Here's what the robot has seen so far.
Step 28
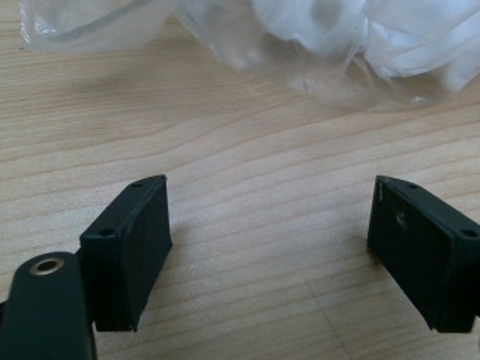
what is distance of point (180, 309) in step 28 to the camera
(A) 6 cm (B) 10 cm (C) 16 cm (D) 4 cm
B
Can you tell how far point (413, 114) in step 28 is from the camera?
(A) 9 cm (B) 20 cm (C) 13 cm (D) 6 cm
C
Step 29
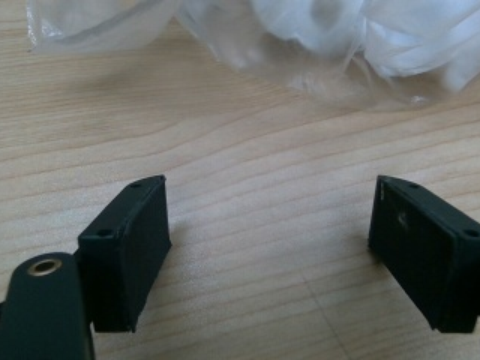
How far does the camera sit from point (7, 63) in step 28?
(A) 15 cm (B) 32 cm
A
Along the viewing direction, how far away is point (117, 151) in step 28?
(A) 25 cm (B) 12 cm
B
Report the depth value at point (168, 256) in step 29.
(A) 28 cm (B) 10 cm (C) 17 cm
B
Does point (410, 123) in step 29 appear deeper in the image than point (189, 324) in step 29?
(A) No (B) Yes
B
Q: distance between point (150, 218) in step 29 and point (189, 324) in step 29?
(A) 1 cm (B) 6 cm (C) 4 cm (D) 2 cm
C
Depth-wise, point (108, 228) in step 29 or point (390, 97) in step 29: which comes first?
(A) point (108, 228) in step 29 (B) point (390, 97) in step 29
A
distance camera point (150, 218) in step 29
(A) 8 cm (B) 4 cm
A
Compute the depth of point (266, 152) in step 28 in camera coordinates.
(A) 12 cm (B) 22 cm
A
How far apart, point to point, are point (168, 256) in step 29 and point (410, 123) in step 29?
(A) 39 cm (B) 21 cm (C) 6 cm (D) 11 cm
D
